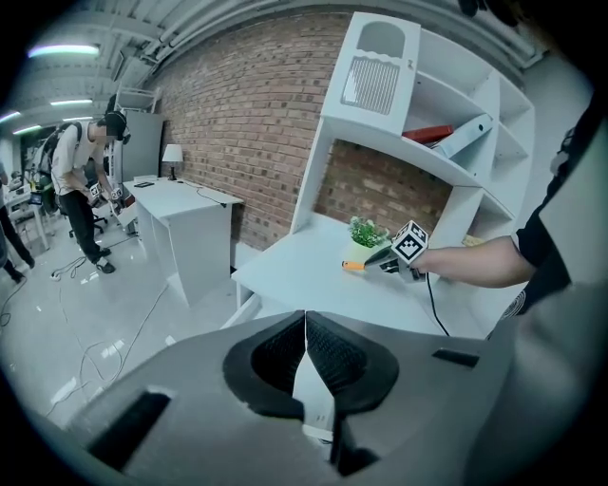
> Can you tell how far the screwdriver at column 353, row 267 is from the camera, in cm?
47.6 centimeters
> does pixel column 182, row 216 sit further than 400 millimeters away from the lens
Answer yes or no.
Yes
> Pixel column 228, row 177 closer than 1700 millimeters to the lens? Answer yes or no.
Yes
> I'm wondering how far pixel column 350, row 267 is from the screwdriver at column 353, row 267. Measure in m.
0.014 meters
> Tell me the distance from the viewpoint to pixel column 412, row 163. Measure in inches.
22.3 inches
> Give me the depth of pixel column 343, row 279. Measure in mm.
462 millimeters
